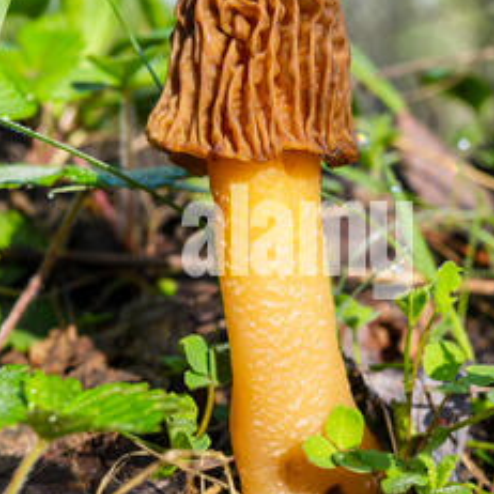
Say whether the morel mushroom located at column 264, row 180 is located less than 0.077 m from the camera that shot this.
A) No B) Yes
A
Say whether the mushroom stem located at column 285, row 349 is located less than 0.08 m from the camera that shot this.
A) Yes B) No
B
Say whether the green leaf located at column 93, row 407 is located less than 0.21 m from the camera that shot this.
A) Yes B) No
A
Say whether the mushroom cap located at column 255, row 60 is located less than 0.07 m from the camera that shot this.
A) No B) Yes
A
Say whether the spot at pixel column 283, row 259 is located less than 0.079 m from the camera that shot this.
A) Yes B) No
B
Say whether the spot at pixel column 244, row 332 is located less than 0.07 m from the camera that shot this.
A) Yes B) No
B
